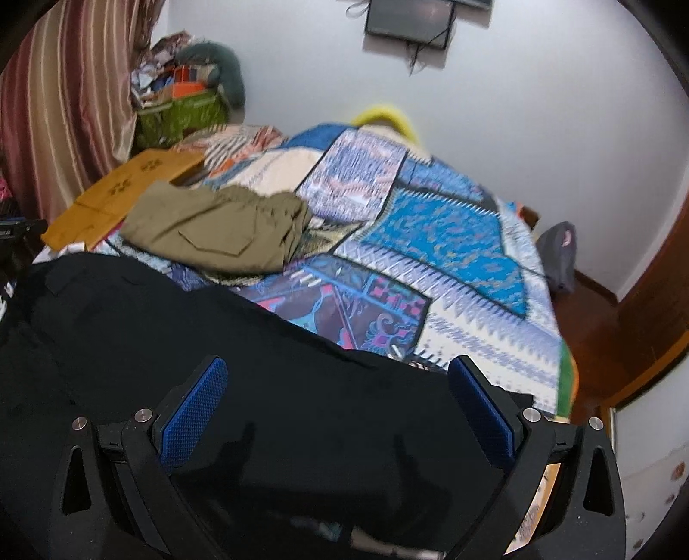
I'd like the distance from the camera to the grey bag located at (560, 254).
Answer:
about 1053 mm
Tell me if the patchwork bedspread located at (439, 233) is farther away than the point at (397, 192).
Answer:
no
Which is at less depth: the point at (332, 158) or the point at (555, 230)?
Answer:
the point at (332, 158)
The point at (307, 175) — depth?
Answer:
about 514 mm
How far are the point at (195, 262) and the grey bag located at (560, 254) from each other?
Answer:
about 1581 mm
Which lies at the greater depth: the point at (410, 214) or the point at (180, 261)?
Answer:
the point at (410, 214)
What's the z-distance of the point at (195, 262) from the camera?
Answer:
about 324 mm
